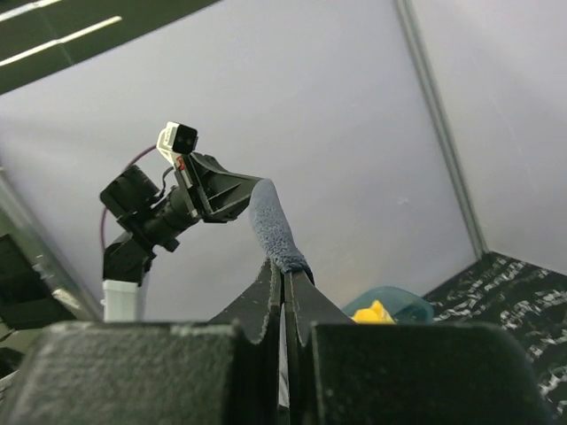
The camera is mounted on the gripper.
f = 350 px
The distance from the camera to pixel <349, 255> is 98.6cm.
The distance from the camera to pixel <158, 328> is 3.4cm.
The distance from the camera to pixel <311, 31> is 83.8cm.
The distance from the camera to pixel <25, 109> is 72.4cm.
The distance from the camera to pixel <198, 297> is 90.0cm.
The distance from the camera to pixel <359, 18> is 85.8cm.
